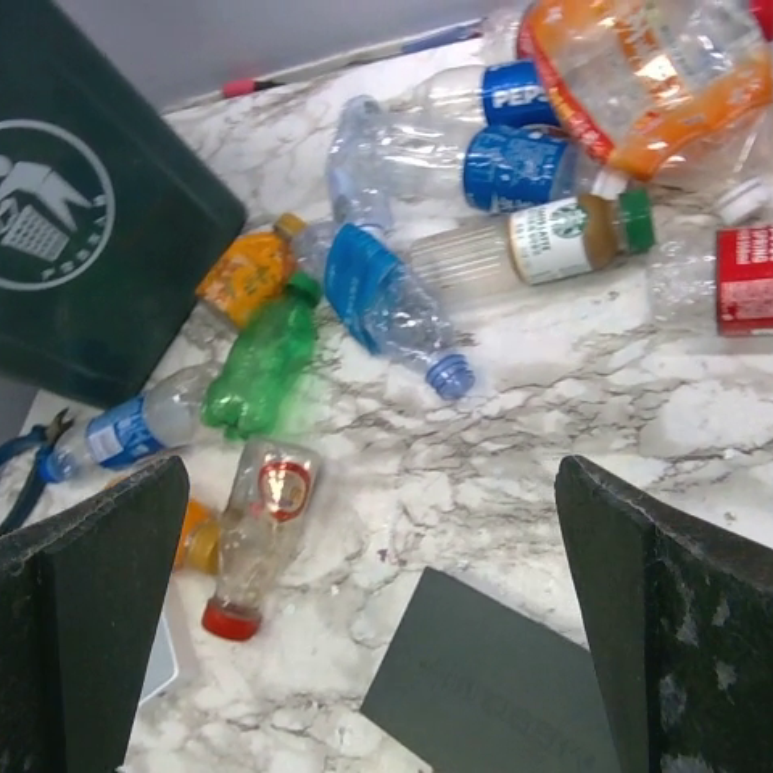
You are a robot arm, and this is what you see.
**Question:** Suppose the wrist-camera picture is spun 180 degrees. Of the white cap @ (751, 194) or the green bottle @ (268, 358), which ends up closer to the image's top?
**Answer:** The green bottle.

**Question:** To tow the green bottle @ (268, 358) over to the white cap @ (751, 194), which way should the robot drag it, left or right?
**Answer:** Right.

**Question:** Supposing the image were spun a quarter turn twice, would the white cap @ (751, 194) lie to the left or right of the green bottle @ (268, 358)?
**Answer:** Left.

